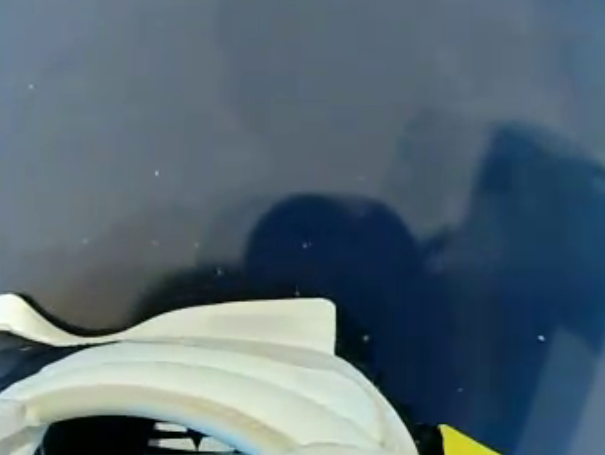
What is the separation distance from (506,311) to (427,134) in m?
0.089

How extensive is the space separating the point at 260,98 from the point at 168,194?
0.055m

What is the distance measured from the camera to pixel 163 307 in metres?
0.150

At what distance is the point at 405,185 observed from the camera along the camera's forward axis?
15.7 cm

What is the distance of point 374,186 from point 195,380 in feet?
0.352

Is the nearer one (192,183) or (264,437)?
(264,437)

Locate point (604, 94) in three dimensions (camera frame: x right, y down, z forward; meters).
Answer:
(0.170, -0.091, 0.166)

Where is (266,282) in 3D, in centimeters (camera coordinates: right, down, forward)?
(-1.5, 2.1, 15.2)

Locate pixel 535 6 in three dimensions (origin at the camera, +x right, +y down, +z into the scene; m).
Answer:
(0.126, -0.144, 0.173)

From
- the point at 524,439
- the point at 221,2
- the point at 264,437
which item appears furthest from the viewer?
the point at 221,2

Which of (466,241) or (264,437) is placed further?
(466,241)

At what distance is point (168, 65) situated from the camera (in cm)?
16.3

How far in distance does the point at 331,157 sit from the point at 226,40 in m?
0.079

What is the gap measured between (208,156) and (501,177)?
13.1 cm

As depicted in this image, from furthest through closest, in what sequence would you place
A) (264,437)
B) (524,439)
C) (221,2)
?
(221,2) → (524,439) → (264,437)

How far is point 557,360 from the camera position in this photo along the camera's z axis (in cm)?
14.7

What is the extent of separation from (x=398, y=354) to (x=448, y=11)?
0.574 ft

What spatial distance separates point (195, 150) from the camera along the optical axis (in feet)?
0.518

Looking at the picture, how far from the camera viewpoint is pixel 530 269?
0.153 meters

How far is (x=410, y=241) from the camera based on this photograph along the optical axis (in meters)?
0.154

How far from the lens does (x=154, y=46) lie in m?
0.165

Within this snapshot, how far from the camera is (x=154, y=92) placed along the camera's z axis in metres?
0.161

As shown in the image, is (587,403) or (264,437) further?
(587,403)
